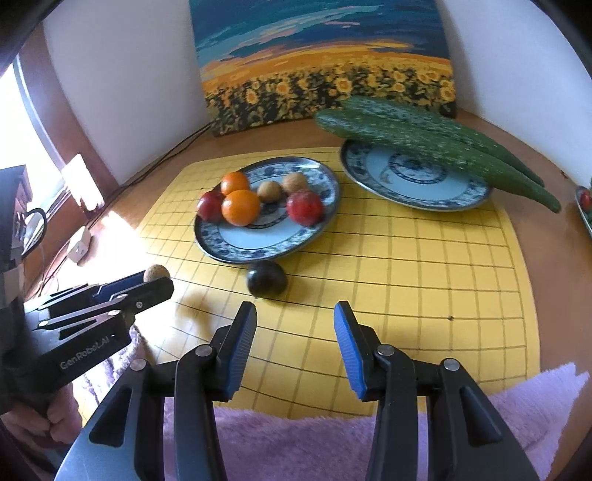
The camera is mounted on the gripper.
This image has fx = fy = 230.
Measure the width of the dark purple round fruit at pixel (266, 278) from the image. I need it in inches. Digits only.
1.1
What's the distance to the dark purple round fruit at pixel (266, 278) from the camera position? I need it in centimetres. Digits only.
14.9
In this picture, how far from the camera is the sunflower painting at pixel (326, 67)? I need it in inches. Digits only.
11.9
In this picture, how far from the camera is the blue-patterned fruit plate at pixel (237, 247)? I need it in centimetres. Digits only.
19.5
